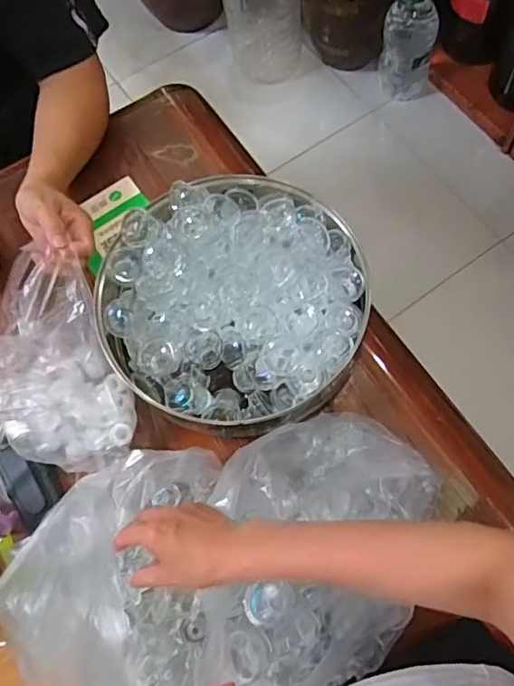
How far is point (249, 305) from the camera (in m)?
0.635
